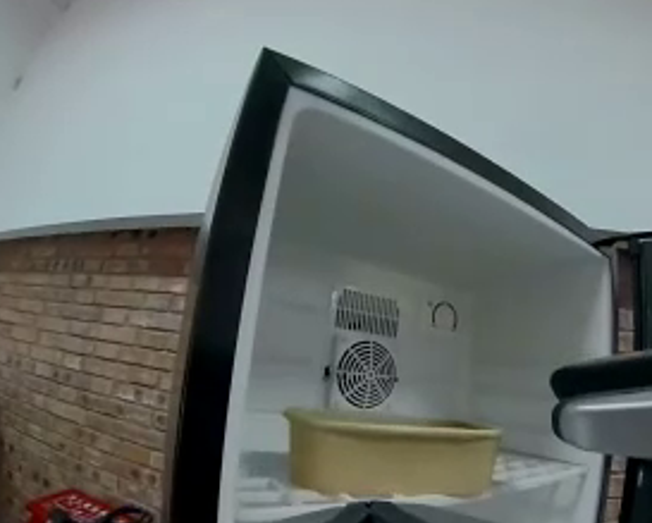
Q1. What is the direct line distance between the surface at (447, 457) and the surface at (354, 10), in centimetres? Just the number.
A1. 120.4

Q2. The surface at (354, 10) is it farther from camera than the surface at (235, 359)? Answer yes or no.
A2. yes

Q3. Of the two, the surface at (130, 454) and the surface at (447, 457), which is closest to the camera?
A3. surface at (447, 457)

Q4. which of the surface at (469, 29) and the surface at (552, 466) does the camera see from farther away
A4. surface at (469, 29)

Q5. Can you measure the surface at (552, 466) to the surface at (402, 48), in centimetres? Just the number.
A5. 98.9

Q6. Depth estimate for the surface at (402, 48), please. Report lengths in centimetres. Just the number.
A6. 89.6

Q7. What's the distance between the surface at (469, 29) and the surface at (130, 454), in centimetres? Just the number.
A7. 159.0

